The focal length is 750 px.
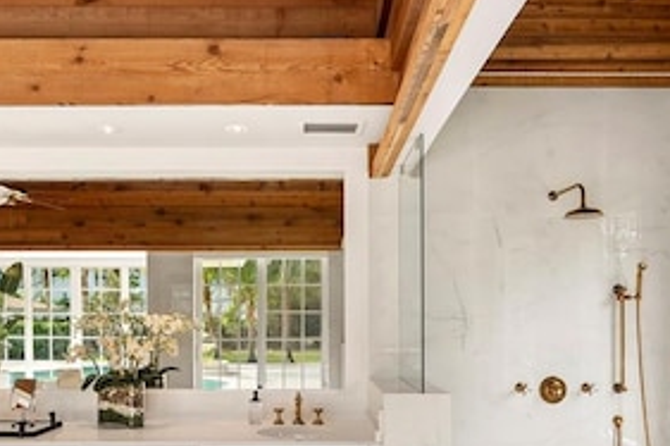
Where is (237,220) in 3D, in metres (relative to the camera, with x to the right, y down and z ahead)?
(-0.55, 0.00, 4.24)

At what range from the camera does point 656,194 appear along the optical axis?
4.30 metres

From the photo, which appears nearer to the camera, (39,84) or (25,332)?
(39,84)

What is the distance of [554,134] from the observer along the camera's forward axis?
4.34 meters

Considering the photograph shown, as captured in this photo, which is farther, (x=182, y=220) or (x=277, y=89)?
(x=182, y=220)

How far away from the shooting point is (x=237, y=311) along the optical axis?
13.8ft

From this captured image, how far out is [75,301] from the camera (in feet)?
13.8

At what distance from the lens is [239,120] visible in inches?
146

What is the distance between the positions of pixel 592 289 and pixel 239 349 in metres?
2.02

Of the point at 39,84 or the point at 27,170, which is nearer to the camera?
the point at 39,84

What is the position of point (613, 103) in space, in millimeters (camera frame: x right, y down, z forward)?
(1581, -658, 4366)

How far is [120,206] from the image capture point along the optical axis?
13.9ft

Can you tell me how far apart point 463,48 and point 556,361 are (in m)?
2.33

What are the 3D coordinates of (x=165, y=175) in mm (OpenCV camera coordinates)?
(-932, -249, 4204)

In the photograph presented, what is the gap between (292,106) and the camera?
137 inches

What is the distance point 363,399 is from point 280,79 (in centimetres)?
179

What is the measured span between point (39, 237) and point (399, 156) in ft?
6.77

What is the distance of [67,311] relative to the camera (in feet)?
13.7

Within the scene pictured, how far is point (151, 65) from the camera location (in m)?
3.46

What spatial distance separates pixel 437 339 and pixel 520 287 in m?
0.56

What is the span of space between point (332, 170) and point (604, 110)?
5.19 feet
